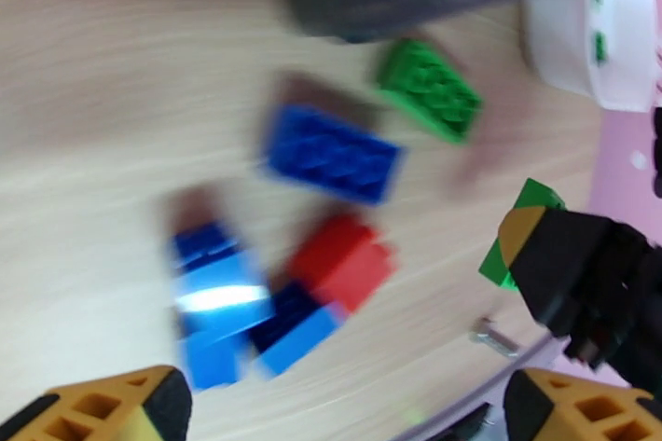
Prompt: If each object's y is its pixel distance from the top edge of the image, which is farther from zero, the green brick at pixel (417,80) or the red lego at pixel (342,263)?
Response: The red lego.

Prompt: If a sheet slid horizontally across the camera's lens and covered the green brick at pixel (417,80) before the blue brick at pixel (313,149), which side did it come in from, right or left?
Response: Right.

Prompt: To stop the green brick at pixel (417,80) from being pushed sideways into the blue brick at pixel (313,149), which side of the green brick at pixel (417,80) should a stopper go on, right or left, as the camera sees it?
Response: Left.

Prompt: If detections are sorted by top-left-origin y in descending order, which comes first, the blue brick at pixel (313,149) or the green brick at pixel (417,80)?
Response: The blue brick.

